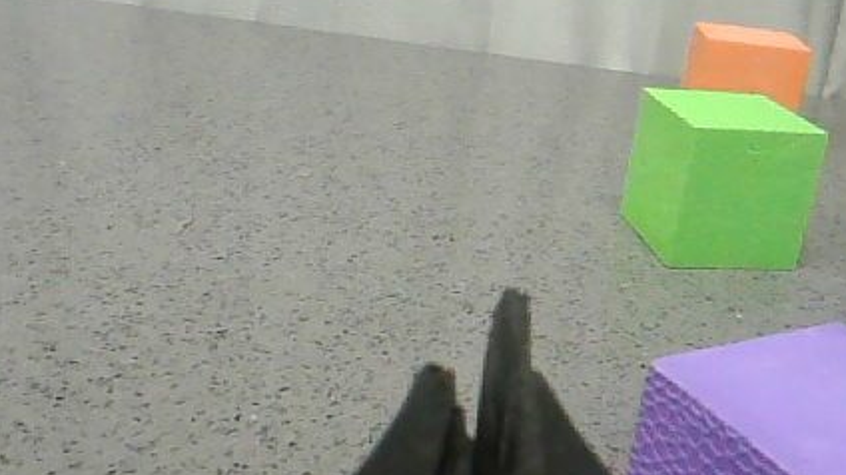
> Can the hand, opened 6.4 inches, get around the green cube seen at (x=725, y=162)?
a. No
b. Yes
b
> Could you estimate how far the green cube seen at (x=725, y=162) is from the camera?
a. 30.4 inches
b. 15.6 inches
b
